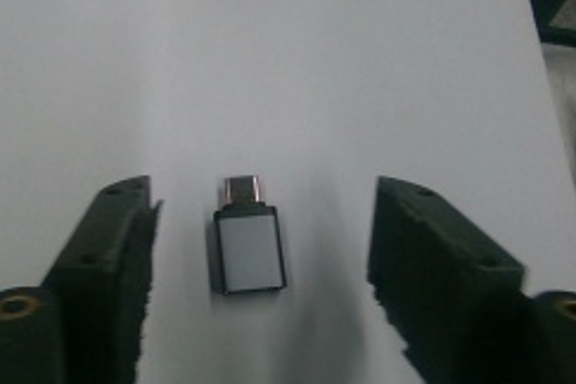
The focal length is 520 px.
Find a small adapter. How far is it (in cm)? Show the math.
Position in the image: (247, 228)
Edges: (247, 176), (251, 290)
Size in pixels = sqrt((251 - 247)^2 + (290 - 176)^2) = 114 px
Real size: about 2.6 cm
Depth = focal length * real size / size in pixels = 520 * 2.6 / 114 = 11.9 cm
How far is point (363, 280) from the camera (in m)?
0.12
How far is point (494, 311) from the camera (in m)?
0.07
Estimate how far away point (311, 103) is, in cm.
13.2
